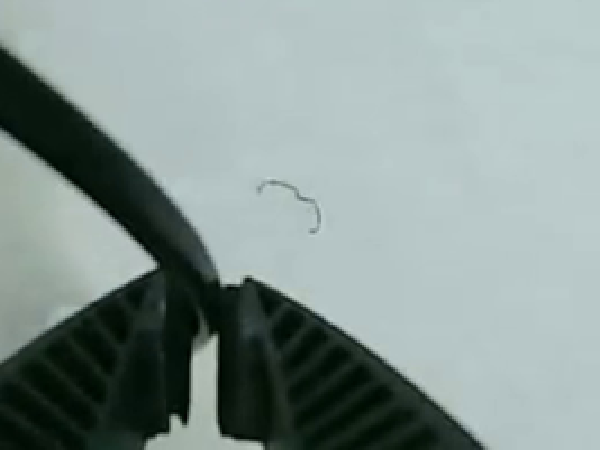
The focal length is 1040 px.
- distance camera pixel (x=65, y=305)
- 7.9 inches
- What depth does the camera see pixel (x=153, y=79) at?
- 7.4 inches
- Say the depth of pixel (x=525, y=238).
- 7.8 inches
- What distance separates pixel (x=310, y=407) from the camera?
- 4.3 inches
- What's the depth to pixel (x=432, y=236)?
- 7.8 inches
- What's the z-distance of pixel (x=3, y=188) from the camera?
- 7.6 inches
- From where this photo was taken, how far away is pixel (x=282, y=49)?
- 7.3 inches
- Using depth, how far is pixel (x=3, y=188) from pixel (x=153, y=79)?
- 1.4 inches
